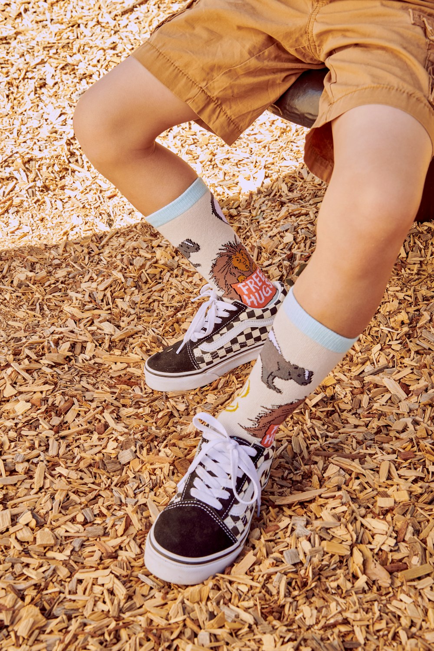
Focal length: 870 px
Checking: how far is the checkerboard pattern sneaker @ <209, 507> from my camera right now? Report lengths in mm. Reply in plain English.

The checkerboard pattern sneaker @ <209, 507> sits 859 millimeters from the camera.

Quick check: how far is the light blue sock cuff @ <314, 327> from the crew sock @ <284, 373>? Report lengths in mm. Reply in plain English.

The crew sock @ <284, 373> lies at a distance from the light blue sock cuff @ <314, 327> of about 62 millimeters.

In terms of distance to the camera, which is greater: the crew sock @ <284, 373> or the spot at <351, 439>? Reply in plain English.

Between the spot at <351, 439> and the crew sock @ <284, 373>, the one that lies farther from the camera is the spot at <351, 439>.

